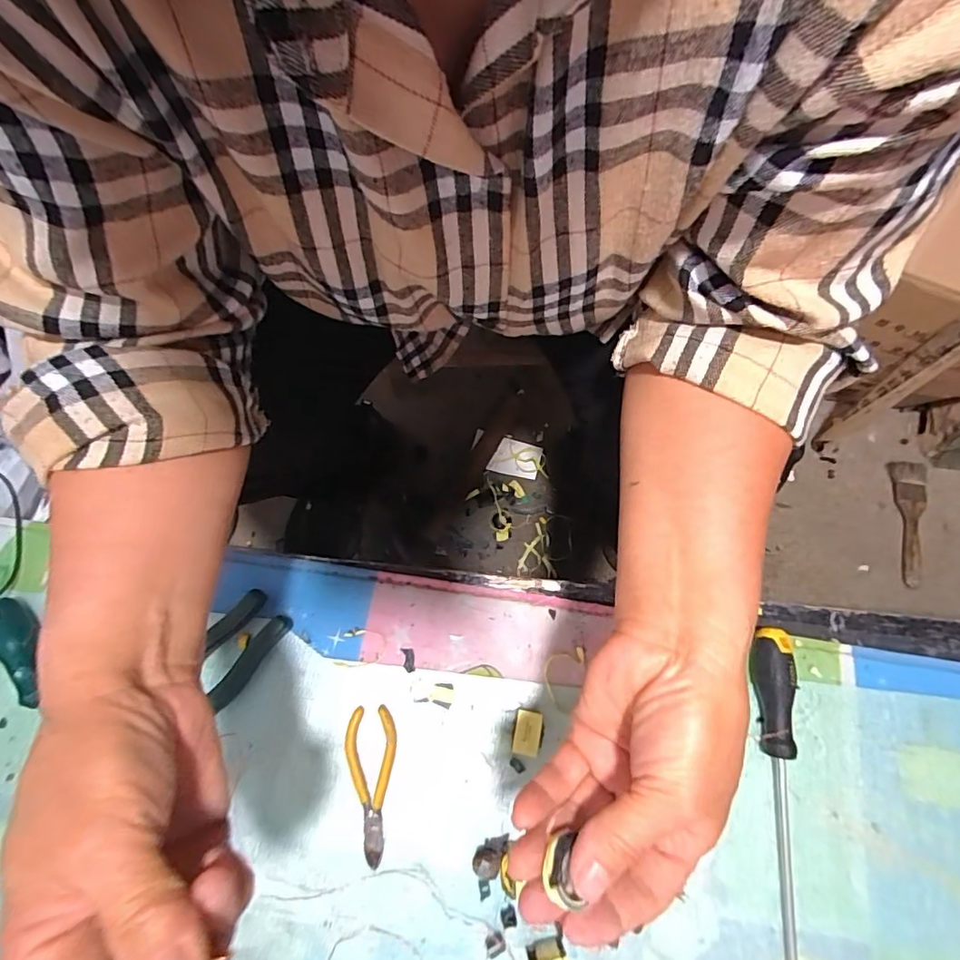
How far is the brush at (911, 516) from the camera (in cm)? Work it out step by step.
Opposite edges: (899, 461), (917, 588)
True span across the line of sight: about 19.3 cm
Apparent span = sqrt((917 - 899)^2 + (588 - 461)^2) = 128 px
Focal length: about 520 px
Distance from the camera = focal length * true span / apparent span = 520 * 19.3 / 128 = 78.4 cm
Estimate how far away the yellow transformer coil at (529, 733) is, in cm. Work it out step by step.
Opposite edges: (531, 709), (524, 758)
True span across the line of sight: about 3.9 cm
Apparent span = sqrt((531 - 524)^2 + (758 - 709)^2) = 49 px
Distance from the camera = focal length * true span / apparent span = 520 * 3.9 / 49 = 41.4 cm
